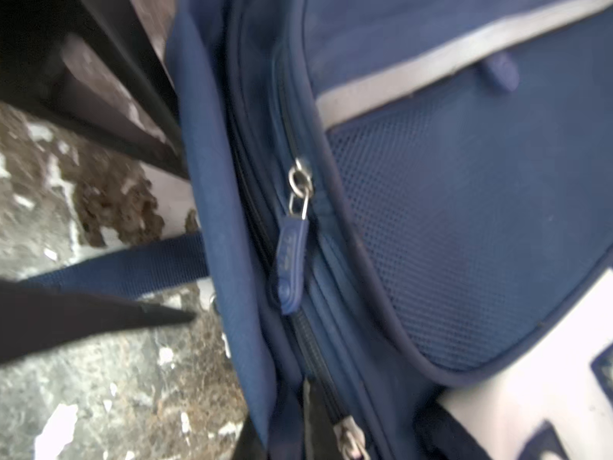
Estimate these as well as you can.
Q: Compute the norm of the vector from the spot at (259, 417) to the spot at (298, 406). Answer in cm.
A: about 1.6 centimeters
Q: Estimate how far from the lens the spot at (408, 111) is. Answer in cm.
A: about 8.4 centimeters
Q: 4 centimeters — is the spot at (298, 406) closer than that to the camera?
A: no
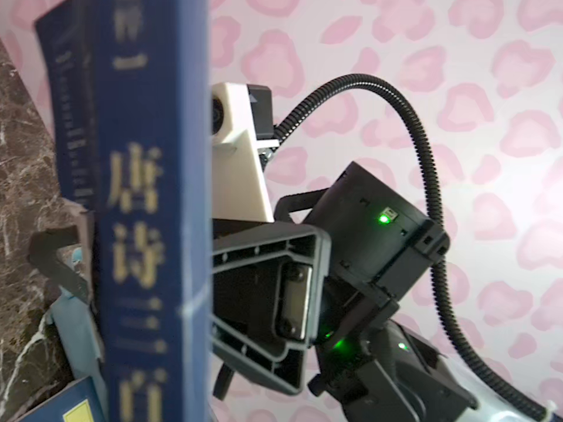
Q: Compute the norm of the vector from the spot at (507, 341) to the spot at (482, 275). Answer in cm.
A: about 10.3 centimeters
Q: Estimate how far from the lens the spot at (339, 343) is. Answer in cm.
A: about 28.9 centimeters
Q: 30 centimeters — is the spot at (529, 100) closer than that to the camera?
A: no
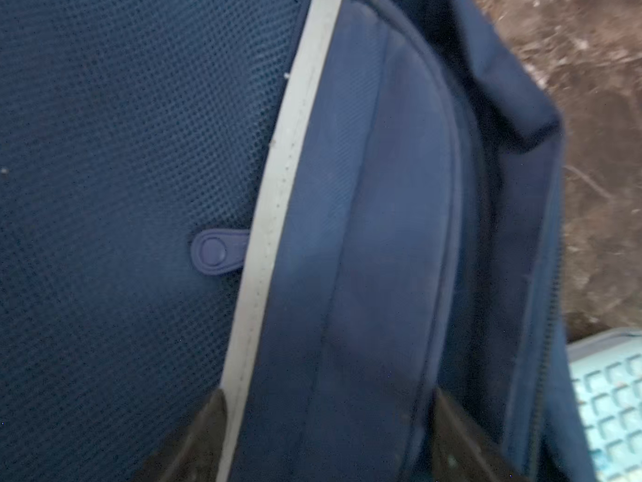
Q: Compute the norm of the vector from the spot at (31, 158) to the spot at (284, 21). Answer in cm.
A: about 8.2 centimeters
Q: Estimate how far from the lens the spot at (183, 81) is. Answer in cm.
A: about 9.3 centimeters
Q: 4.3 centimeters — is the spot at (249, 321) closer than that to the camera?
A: no
